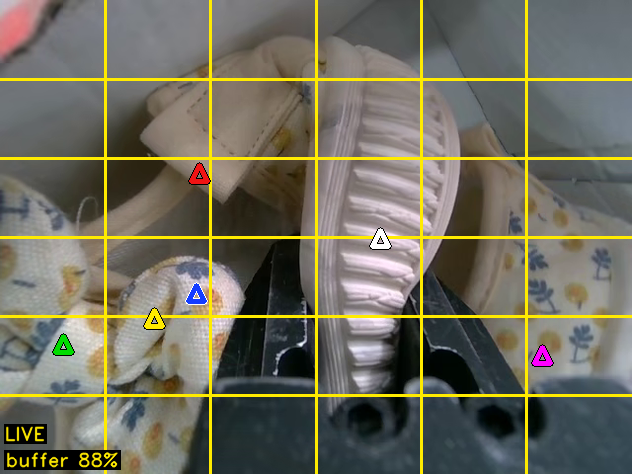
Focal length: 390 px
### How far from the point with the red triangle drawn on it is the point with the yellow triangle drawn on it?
3.3 cm

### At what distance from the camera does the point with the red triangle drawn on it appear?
8.6 cm

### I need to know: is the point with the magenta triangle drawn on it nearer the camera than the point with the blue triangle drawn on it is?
No

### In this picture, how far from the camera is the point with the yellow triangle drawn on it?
7.1 cm

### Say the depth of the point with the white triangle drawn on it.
6.7 cm

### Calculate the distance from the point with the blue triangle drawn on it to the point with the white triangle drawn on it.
3.3 cm

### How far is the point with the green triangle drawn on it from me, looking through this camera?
6.7 cm

